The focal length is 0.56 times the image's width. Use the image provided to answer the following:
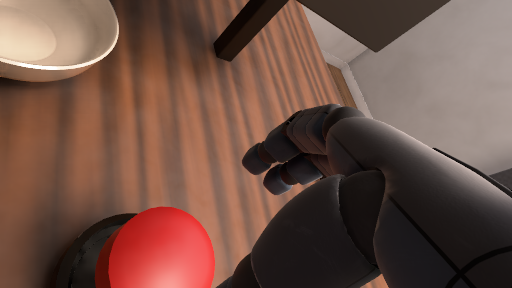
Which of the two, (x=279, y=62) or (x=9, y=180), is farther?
(x=279, y=62)

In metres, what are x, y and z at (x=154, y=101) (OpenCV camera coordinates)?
(-0.120, -0.050, 0.349)

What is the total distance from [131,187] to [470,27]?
9.278 feet

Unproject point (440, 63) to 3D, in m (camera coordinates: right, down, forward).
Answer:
(1.506, -0.657, 2.402)

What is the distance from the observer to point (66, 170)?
0.254m

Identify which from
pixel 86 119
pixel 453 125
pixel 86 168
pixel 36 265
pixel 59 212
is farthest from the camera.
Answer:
pixel 453 125

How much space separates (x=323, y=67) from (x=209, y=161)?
0.496 meters

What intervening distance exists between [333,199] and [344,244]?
10mm

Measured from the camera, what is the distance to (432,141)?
7.860 feet

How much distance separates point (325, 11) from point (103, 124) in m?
0.242

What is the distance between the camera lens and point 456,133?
227.9 cm

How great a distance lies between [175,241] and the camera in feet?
0.643

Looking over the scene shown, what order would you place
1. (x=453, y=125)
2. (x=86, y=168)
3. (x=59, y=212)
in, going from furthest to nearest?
(x=453, y=125), (x=86, y=168), (x=59, y=212)

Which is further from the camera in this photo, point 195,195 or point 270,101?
point 270,101

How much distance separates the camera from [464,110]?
2254mm

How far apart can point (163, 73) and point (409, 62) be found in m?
2.718

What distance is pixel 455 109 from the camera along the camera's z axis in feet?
7.539

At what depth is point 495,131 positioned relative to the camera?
2107 mm

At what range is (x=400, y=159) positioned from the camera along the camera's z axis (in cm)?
7.0

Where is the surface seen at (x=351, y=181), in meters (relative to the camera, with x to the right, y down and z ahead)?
(0.024, 0.009, 0.074)

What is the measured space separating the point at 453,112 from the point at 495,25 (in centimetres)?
67.4

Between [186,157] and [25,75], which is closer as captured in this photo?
[25,75]

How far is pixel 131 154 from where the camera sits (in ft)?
0.983
